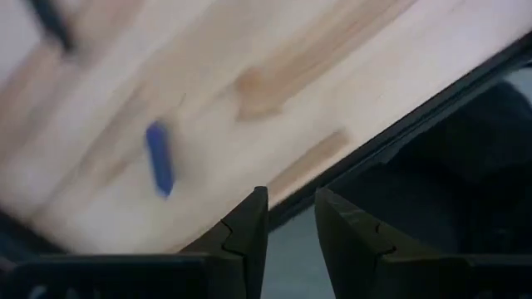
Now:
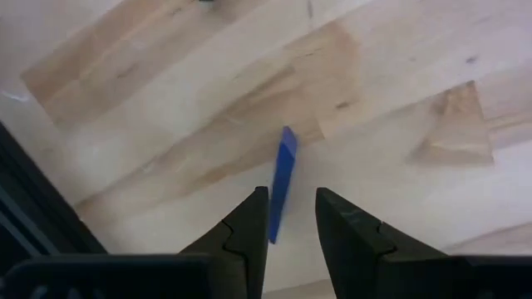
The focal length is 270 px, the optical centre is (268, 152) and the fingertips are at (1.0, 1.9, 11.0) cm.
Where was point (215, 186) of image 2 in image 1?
[124, 173]
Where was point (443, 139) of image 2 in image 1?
[251, 104]
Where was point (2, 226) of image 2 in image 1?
out of view
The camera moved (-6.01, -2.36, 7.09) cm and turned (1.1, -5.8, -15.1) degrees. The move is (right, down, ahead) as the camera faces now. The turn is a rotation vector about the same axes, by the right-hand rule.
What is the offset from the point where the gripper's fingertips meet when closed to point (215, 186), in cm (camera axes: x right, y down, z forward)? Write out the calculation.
In image 1: (124, 173)
Lens distortion: small
Corrected for the turn = (124, 173) rotated by (-1.1, 5.8, 15.1) degrees = (156, 144)
Disparity in x = 156 - 215 = -59 px
Pixels from centre = 156 - 268 = -112 px
Depth = (focal length × move right - pixels from centre × move ahead) / disparity = (270 × (-6.01) - (-112) × 7.09) / (-59) = (-1622.7 - (-794.08)) / (-59) = -828.62 / (-59) = 14.0 cm
Right of the camera = (x - centre x) × depth / focal length = (215 - 268) × 14.0 / 270 = -2.7 cm
Down from the camera = (y - centre y) × depth / focal length = (186 - 152) × 14.0 / 270 = 1.8 cm
From the fingertips = (right, down, depth) - fingertips = (-2.7, 1.8, 14.0) - (1.0, 1.9, 11.0) = (-3.7, -0.1, 3.0) cm
Between the fingers? no
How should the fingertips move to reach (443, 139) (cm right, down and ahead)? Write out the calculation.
In image 1: (251, 104)
Lens distortion: small
Corrected for the turn = (251, 104) rotated by (-1.1, 5.8, 15.1) degrees = (290, 110)
Disparity in x = 290 - 443 = -153 px
Pixels from centre = 290 - 268 = 22 px
Depth = (focal length × move right - pixels from centre × move ahead) / disparity = (270 × (-6.01) - 22 × 7.09) / (-153) = (-1622.7 - 155.98) / (-153) = -1778.68 / (-153) = 11.6 cm
Right of the camera = (x - centre x) × depth / focal length = (443 - 268) × 11.6 / 270 = 7.5 cm
Down from the camera = (y - centre y) × depth / focal length = (139 - 152) × 11.6 / 270 = -0.6 cm
From the fingertips = (right, down, depth) - fingertips = (7.5, -0.6, 11.6) - (1.0, 1.9, 11.0) = (6.5, -2.5, 0.6) cm
Between the fingers? no
